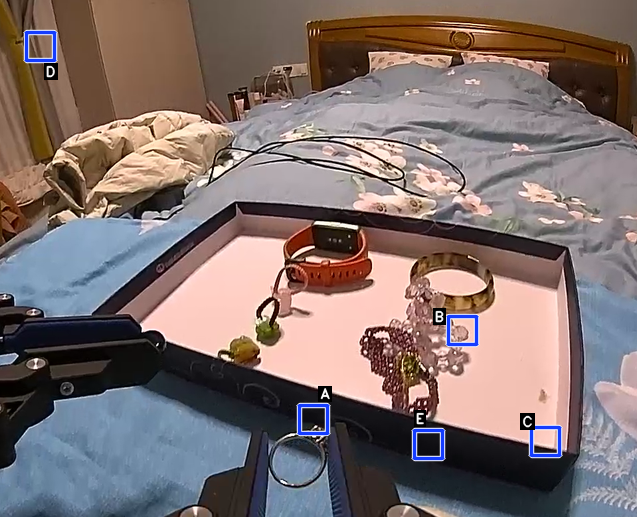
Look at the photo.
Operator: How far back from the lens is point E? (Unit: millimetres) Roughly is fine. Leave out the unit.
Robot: 163
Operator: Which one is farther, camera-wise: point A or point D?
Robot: point D
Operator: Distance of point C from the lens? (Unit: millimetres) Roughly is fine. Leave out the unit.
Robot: 169
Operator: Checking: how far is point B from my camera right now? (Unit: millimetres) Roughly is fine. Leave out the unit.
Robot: 245
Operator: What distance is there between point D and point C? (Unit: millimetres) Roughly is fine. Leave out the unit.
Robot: 2992
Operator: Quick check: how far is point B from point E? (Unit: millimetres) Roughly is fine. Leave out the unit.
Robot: 99
